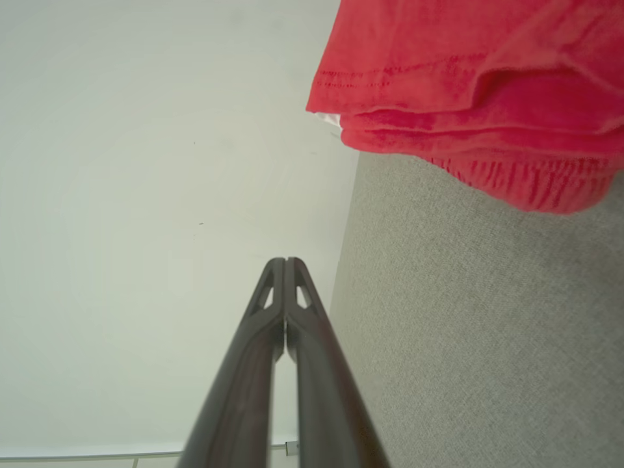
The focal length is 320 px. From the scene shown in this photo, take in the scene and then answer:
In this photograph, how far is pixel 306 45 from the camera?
1.497 feet

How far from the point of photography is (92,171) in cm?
49.8

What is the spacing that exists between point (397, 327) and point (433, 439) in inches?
3.17

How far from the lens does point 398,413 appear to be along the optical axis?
0.27m

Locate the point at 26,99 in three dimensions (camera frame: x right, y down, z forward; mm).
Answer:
(-420, -199, 430)

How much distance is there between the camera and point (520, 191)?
91 mm

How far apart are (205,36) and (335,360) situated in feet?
1.66

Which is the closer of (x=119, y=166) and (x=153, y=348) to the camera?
(x=119, y=166)

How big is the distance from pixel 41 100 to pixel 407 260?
0.55m

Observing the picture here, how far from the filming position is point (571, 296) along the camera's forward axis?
0.13 m

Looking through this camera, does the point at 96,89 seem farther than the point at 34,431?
No

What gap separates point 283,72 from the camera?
0.47m

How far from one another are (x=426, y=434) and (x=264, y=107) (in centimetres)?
46.0

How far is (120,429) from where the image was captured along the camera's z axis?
84.1cm

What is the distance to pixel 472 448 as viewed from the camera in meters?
0.18

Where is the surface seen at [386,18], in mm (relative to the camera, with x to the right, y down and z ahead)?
(27, -78, 115)

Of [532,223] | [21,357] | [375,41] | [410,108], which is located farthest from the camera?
[21,357]

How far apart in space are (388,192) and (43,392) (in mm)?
961

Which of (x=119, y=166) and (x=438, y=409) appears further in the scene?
(x=119, y=166)

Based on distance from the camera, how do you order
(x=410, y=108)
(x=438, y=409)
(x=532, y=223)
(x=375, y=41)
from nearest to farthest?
(x=410, y=108) < (x=375, y=41) < (x=532, y=223) < (x=438, y=409)

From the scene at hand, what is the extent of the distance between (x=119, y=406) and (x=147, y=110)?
30.11 inches

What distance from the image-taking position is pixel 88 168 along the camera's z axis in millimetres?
494

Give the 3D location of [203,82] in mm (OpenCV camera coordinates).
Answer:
(-162, -227, 463)
